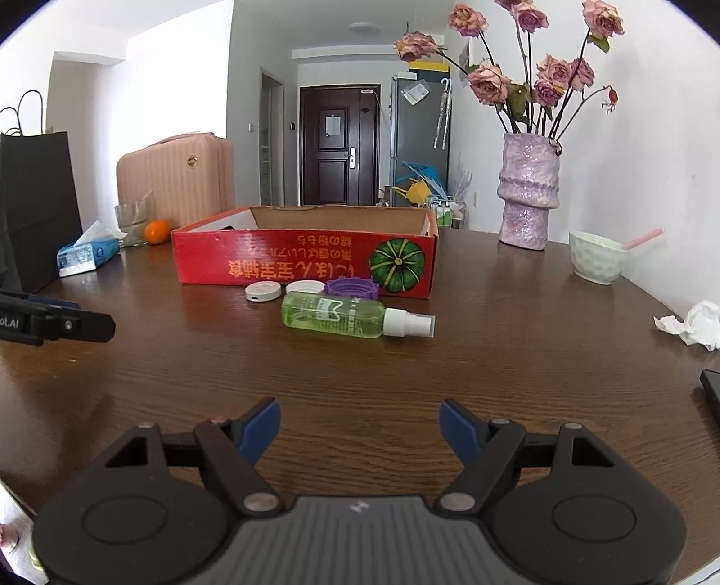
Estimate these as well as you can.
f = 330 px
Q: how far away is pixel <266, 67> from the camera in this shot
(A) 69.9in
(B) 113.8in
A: B
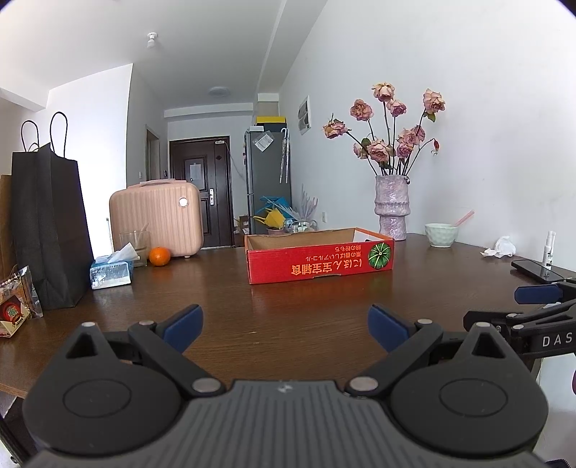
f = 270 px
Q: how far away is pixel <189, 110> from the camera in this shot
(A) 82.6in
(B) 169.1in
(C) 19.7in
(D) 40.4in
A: B
